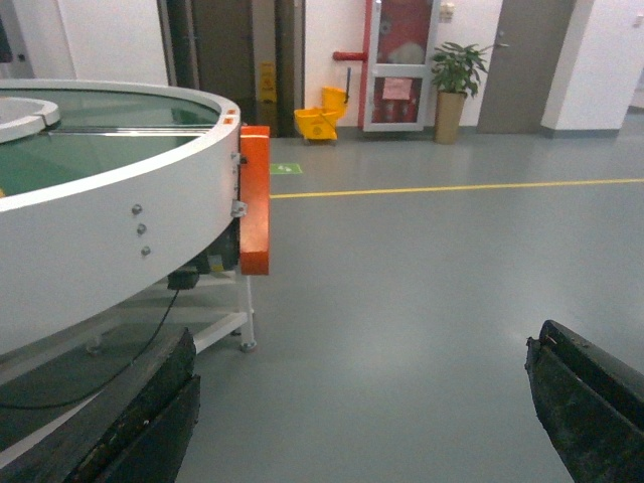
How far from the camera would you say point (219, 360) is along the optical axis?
1490 millimetres

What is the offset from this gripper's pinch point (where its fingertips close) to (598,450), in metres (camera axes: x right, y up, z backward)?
(0.043, -0.016, 0.023)

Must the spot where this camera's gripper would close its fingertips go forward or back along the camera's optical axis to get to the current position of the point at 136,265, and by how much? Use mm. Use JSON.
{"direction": "forward", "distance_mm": 682}

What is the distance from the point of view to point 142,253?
78.8 centimetres

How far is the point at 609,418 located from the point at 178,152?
91.2 centimetres

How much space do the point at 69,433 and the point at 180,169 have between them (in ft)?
2.757

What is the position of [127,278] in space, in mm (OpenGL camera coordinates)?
(-389, -51, -774)

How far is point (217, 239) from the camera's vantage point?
1142mm

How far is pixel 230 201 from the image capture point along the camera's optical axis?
1.099 meters

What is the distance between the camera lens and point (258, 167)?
115.9 centimetres

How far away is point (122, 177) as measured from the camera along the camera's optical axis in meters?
0.724

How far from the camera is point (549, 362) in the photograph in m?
0.091

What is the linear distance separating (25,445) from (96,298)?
0.533 meters

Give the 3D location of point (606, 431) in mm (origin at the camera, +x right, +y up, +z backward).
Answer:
(51, -33, -75)

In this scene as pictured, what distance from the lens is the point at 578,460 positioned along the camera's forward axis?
0.084m

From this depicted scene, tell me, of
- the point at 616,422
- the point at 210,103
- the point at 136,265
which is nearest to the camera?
the point at 616,422

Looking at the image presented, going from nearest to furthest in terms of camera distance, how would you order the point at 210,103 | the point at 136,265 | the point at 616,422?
the point at 616,422
the point at 136,265
the point at 210,103

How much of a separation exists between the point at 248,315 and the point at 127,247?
0.772 m

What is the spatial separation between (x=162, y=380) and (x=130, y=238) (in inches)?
29.84

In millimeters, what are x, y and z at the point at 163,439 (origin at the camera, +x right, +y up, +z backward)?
(-35, -39, -84)

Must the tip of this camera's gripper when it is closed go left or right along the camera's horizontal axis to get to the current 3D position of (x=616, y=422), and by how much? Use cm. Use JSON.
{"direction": "right", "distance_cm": 4.3}

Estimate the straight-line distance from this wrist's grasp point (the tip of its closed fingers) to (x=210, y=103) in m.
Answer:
1.605

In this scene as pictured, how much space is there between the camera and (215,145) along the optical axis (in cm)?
96.5

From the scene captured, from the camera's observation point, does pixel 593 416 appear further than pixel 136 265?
No

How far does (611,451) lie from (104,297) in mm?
820

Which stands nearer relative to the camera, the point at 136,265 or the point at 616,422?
the point at 616,422
